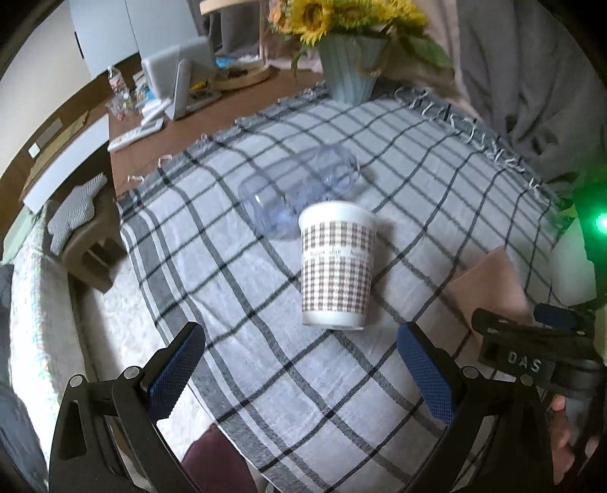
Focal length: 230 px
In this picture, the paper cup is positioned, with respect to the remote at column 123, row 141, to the right.
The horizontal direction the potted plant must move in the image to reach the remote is left.
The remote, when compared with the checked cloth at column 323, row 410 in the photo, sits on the left.
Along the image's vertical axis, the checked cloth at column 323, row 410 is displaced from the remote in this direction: down.
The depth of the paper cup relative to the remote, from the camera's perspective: closer.
